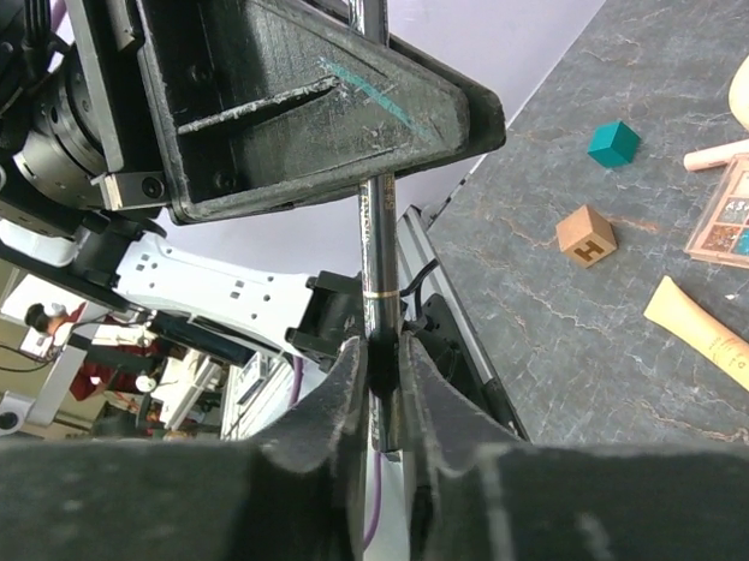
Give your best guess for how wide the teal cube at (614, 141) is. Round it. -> Looks like 4 cm.
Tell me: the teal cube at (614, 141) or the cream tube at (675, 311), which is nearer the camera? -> Pretty sure it's the cream tube.
